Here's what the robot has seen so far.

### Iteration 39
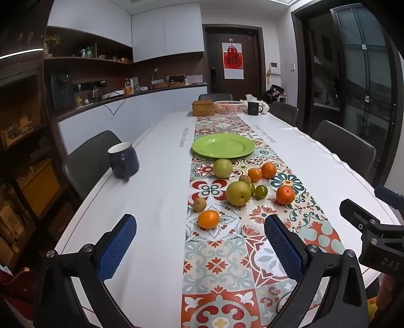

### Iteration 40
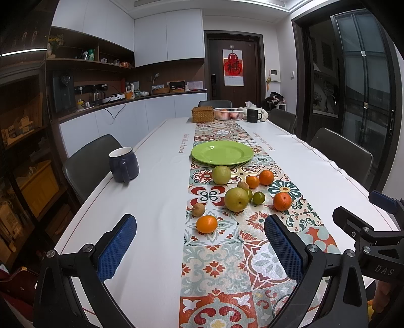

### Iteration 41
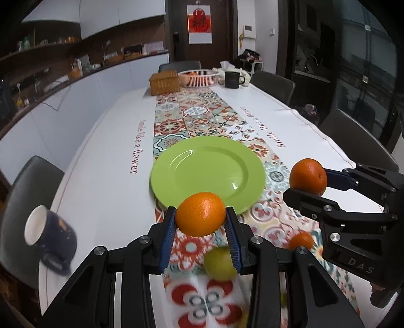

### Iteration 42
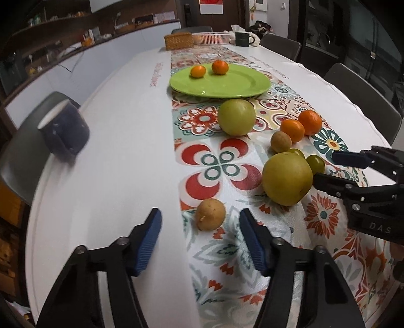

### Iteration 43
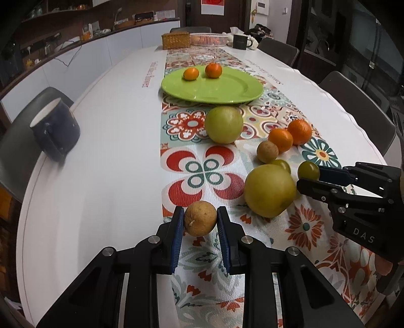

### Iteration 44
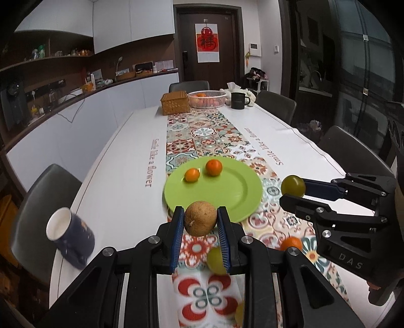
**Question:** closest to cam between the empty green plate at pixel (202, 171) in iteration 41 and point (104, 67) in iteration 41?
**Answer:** The empty green plate at pixel (202, 171) in iteration 41

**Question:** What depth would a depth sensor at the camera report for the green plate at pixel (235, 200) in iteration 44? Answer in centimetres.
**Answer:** 32.3 cm

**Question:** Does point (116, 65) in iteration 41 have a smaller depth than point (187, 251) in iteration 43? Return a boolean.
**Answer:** False

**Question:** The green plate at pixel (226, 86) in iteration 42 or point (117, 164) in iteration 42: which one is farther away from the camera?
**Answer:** The green plate at pixel (226, 86) in iteration 42

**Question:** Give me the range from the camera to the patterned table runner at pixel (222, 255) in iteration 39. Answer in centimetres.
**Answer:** 21.1 cm

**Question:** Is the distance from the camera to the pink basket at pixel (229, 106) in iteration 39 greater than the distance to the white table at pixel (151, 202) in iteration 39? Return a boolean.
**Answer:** True

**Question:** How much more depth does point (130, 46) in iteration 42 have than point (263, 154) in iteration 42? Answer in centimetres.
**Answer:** 106.6 cm

